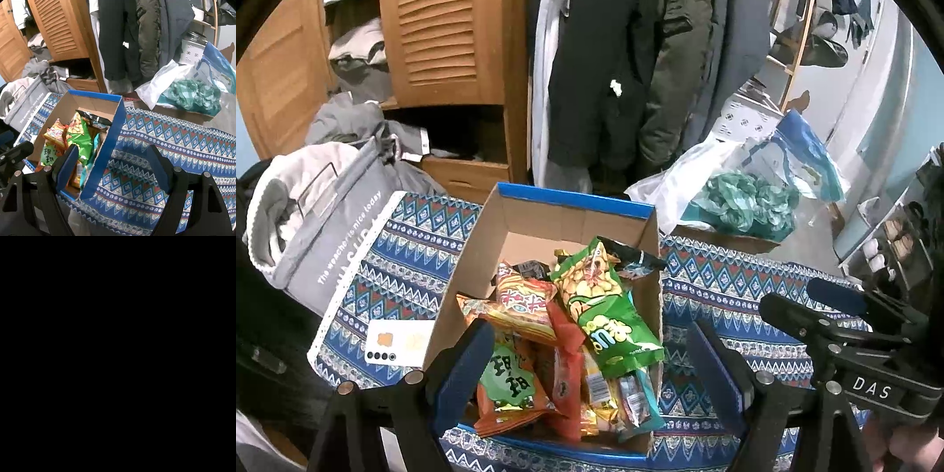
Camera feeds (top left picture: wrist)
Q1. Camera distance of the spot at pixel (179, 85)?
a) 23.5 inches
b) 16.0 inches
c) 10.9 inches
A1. b) 16.0 inches

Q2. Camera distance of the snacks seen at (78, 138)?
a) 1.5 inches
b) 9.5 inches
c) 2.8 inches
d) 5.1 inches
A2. b) 9.5 inches

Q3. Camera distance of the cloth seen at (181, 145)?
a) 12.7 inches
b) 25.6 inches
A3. a) 12.7 inches

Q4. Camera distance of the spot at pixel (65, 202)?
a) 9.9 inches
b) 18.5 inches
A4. a) 9.9 inches

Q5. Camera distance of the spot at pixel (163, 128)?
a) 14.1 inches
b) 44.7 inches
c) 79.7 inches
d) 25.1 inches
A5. a) 14.1 inches

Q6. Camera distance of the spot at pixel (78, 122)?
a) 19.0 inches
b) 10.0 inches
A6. b) 10.0 inches

